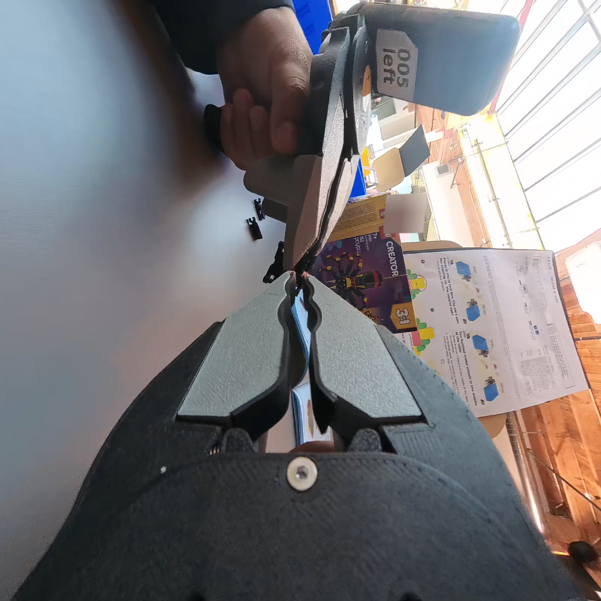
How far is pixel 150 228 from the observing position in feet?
0.468

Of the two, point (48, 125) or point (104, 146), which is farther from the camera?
point (104, 146)

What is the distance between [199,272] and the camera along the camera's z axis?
0.174m

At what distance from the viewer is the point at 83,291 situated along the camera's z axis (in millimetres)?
106

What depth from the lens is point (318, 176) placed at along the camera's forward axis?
142mm

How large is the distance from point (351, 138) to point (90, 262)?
0.581 feet

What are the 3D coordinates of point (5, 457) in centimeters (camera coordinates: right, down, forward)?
(-9.2, 4.9, 7.9)

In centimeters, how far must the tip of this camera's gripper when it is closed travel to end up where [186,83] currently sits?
18.4

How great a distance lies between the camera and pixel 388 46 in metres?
0.165

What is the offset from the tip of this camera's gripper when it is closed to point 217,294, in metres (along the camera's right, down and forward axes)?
(-0.061, 0.010, 0.034)

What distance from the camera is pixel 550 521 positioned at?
4663mm

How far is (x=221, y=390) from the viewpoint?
0.071 metres

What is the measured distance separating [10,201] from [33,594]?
114mm

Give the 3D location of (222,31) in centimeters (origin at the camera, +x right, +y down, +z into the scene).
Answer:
(-5.4, -18.7, 17.6)

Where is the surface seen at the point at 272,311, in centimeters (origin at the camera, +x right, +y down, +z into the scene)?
(-1.1, 0.5, 10.2)

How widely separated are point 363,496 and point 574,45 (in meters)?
6.871

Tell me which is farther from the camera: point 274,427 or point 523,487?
point 523,487

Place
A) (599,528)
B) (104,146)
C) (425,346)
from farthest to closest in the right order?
(599,528) → (425,346) → (104,146)

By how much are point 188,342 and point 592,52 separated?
655.2cm

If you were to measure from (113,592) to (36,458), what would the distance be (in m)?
0.079

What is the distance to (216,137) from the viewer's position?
207mm

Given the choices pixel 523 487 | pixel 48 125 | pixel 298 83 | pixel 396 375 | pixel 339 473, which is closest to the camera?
pixel 339 473

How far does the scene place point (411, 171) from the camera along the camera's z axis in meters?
1.904

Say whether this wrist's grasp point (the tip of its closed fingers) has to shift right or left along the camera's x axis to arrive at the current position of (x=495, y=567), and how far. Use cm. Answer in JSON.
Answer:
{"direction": "right", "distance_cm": 3.1}

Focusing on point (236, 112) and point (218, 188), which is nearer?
point (236, 112)

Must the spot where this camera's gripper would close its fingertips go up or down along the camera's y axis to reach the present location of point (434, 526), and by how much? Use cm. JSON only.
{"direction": "down", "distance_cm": 5.3}

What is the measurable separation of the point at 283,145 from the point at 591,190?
6.061 meters
